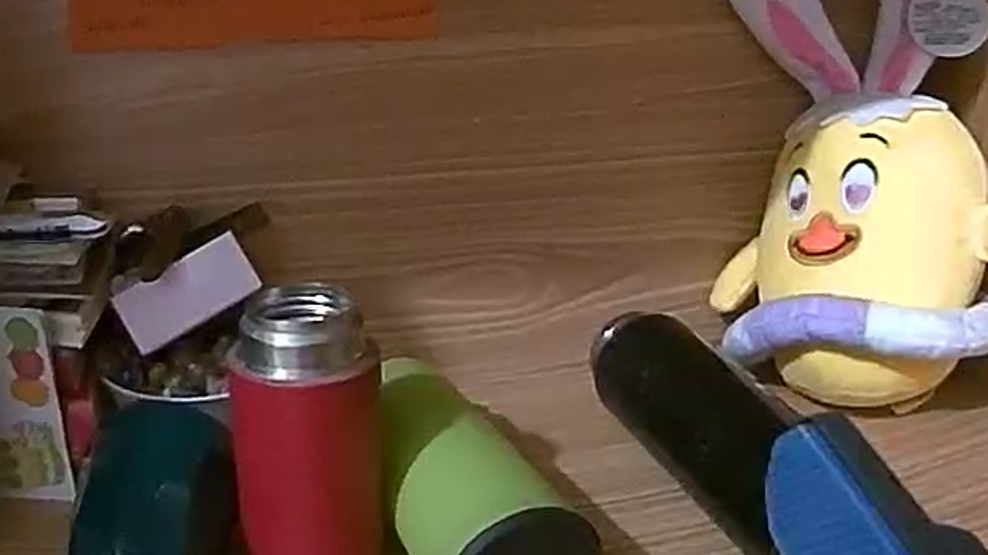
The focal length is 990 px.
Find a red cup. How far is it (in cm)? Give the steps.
Location: (303, 467)
Edge pixels: (233, 446), (379, 440)
Span in the image = √((379 - 233)² + (446 - 440)²) = 146 px
True span ≈ 5.8 cm
Depth = focal length × true span / span in the image = 990 × 5.8 / 146 = 39.3 cm
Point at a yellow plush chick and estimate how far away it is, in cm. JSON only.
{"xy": [873, 262], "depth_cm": 47.0}
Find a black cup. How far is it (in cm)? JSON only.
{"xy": [695, 427], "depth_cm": 42.2}
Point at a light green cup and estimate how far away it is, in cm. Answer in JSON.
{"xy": [478, 501], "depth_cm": 35.4}
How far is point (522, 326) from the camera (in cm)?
60.9
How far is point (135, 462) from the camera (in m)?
0.39
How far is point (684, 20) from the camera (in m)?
0.59
